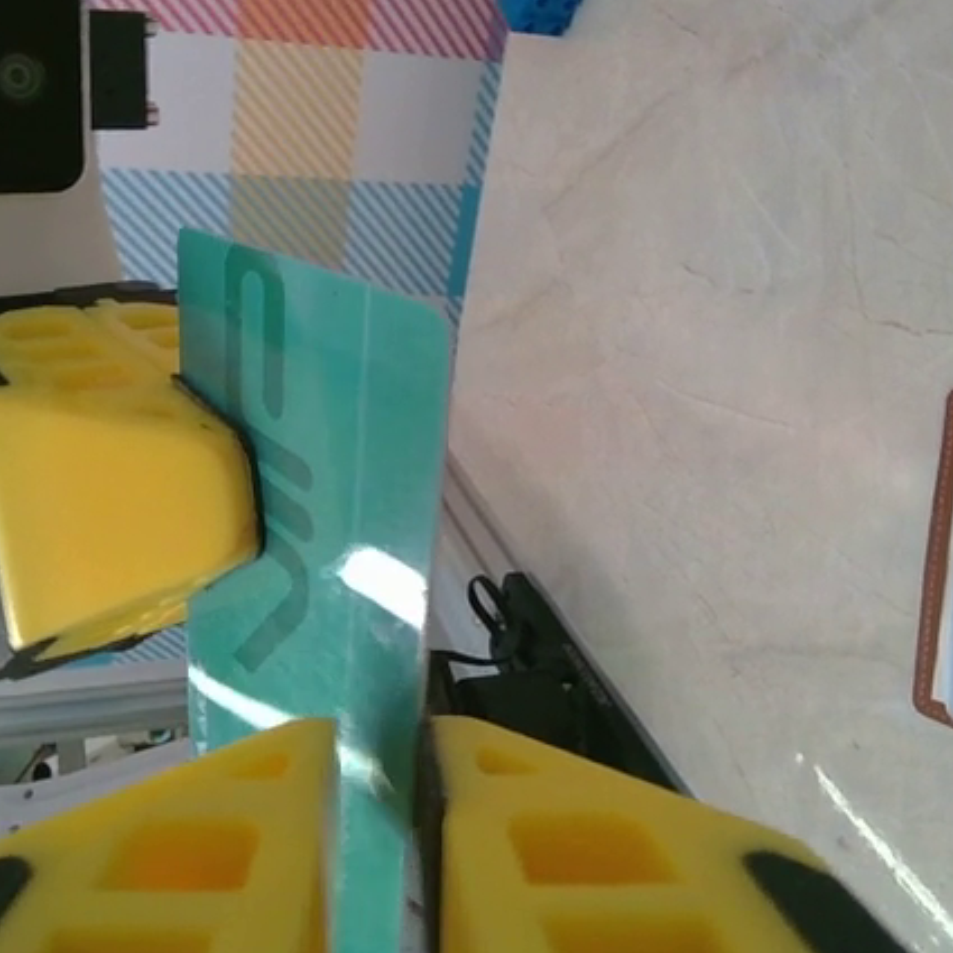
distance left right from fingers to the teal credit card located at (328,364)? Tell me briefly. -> 0.2 inches left, approximately.
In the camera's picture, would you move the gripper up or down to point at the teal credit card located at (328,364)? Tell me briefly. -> Up from the camera's view.
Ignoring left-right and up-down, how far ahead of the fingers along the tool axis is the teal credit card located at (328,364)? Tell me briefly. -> Approximately 0.6 inches.
